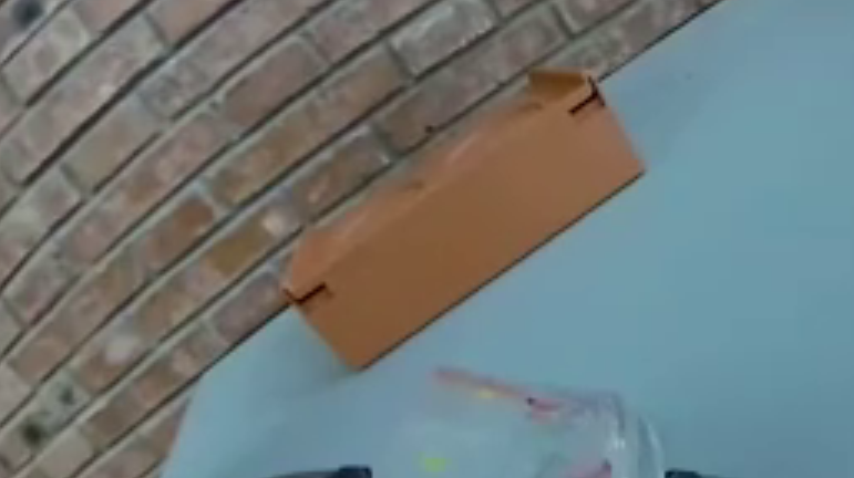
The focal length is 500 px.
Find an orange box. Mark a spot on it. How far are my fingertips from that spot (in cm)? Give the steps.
Where the fingertips would meet: pixel (463, 467), depth ≈ 10.7 cm
Orange box: pixel (417, 247), depth ≈ 30.9 cm
Ahead = object depth - fingertip depth = 30.9 - 10.7 = 20.2 cm
Right of the fingertips ≈ -4.2 cm
Down from the fingertips ≈ -4.4 cm
Total distance = √(ahead² + right² + down²) = √(20.2² + (-4.2)² + (-4.4)²) = 21.1 cm
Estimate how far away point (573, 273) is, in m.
0.289
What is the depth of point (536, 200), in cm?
31.7
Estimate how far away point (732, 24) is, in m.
0.483
